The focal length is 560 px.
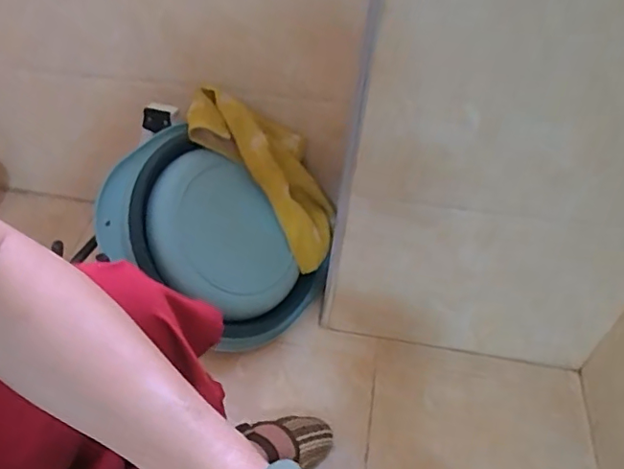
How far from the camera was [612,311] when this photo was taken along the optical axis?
0.88 metres

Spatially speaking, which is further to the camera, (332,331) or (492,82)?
(332,331)

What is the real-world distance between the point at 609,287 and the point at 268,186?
1.691 ft

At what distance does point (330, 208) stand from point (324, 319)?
19.5 cm

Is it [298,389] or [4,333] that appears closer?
[4,333]

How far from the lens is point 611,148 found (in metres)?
0.71

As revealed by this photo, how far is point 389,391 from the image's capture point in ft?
2.98

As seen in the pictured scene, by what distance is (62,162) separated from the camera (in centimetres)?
106.5

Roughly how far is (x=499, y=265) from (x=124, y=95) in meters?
0.69

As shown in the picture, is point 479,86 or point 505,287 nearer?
point 479,86

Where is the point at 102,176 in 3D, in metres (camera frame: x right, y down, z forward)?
(-0.413, -0.112, 1.082)

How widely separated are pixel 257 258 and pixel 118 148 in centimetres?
37.6

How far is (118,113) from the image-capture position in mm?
1022

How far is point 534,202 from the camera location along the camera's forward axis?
0.77 metres

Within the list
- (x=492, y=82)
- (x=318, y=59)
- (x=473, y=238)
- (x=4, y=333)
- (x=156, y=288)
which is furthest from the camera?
(x=318, y=59)

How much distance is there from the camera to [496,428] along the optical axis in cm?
86.6

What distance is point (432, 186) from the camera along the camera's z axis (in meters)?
0.78

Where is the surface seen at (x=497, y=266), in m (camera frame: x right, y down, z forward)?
(0.264, 0.050, 0.856)

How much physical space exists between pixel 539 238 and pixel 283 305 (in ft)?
1.25

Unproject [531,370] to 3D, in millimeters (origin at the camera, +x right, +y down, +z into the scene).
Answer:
(350, 224, 943)

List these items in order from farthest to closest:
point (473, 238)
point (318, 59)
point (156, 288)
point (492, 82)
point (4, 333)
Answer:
point (318, 59) > point (473, 238) > point (492, 82) > point (156, 288) > point (4, 333)

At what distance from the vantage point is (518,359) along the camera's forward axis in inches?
37.69

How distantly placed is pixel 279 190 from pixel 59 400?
66.8 centimetres
